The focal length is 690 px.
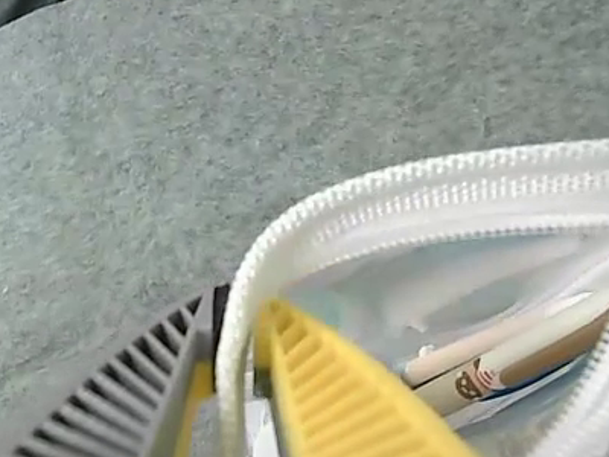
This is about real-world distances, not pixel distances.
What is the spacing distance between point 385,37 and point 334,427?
0.348 m

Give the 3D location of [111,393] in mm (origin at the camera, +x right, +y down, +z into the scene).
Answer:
(-28, 24, 100)

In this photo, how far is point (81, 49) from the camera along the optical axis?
0.467 m

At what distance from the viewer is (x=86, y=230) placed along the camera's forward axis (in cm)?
38.7

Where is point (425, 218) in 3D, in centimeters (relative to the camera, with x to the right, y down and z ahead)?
(2.4, -0.2, 13.9)

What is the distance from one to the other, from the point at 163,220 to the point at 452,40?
7.67 inches

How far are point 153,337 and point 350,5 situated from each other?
0.358 meters

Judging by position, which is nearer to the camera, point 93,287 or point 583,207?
point 583,207

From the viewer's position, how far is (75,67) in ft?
1.507

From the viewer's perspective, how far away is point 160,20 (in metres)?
0.464

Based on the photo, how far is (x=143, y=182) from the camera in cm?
39.6

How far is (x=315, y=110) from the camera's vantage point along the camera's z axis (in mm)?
395

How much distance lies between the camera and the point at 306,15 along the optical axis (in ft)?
1.429

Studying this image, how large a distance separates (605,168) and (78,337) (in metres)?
0.285

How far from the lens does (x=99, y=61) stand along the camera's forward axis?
45.7 centimetres

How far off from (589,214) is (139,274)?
26.6cm

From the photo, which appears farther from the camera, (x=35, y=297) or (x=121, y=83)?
(x=121, y=83)

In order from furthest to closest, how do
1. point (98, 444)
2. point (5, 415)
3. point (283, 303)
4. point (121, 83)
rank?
1. point (121, 83)
2. point (5, 415)
3. point (283, 303)
4. point (98, 444)

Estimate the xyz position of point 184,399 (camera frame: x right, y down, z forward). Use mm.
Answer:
(-19, 27, 108)

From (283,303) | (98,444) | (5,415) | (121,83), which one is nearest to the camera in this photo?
(98,444)

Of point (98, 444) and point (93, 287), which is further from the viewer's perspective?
point (93, 287)

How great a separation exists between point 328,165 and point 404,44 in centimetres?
9.2

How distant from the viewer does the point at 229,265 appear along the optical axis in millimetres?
356
